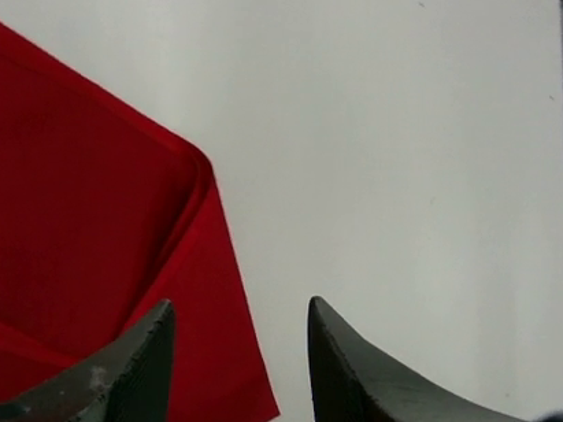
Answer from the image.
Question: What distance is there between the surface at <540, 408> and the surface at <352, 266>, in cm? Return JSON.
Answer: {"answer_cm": 36.9}

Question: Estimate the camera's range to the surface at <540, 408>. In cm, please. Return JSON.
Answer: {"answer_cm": 66.7}

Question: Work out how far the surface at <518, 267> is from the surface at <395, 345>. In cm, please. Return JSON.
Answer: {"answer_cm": 23.0}

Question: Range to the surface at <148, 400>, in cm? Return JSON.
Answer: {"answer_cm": 9.8}

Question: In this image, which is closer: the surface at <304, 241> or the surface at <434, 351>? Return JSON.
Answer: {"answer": "surface at <304, 241>"}

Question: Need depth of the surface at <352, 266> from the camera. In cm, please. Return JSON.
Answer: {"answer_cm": 48.2}

